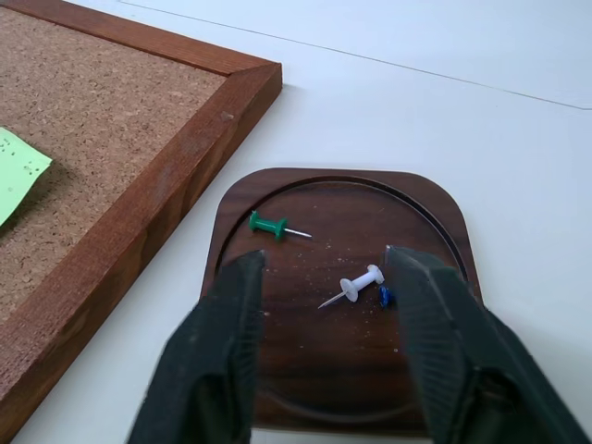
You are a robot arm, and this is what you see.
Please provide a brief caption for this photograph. Gripper above a wooden tray beside a corkboard
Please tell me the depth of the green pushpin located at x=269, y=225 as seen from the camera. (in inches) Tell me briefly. The green pushpin located at x=269, y=225 sits 5.0 inches from the camera.
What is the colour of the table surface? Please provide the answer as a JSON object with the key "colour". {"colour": "white"}
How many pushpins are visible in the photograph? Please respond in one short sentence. There are three pushpins visible.
